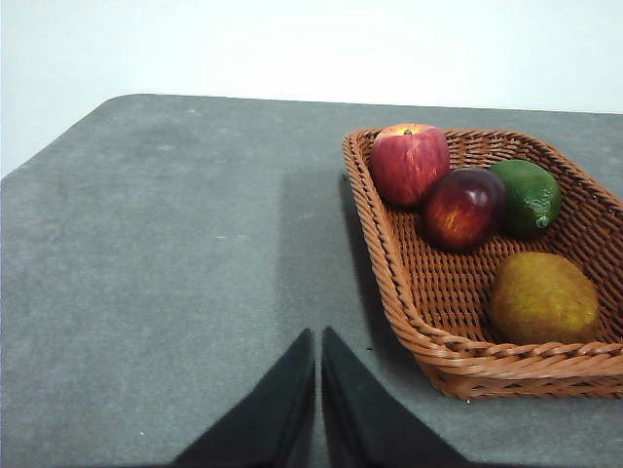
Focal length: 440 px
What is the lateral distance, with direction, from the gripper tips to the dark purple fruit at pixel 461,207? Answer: 4.0 inches to the right
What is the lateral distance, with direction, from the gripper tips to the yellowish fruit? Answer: 4.8 inches to the right
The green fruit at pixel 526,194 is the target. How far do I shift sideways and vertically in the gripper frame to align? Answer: 6.3 inches to the right / 0.8 inches down
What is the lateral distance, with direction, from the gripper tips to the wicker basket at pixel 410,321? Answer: 1.7 inches to the right
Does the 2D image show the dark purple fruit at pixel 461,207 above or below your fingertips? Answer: Above
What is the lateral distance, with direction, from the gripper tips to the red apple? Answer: 2.9 inches to the right
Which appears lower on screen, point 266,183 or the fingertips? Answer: The fingertips
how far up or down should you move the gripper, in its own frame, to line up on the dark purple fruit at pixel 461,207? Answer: 0.9 inches down
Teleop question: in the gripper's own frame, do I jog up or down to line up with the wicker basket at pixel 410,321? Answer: Down
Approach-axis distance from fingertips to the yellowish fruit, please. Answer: Approx. 4.3 inches
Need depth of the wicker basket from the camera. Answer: Approx. 8.2 inches
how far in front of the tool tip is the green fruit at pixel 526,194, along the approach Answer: Approx. 9.0 inches
